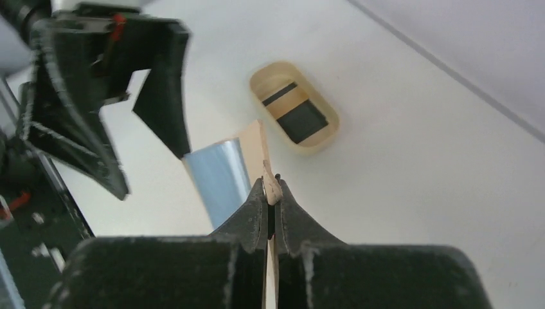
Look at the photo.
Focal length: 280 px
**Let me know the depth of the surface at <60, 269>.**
16.8 inches

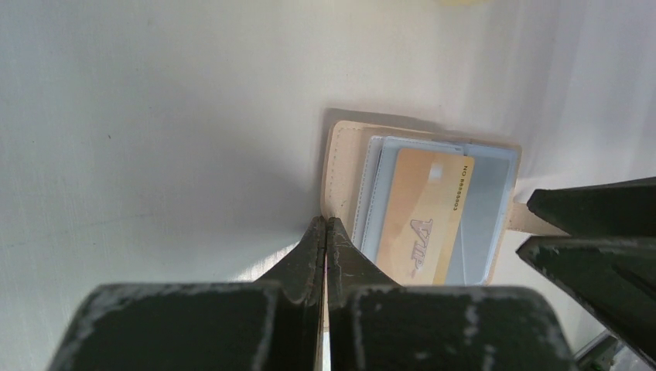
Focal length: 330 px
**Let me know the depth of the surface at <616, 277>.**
5.5 inches

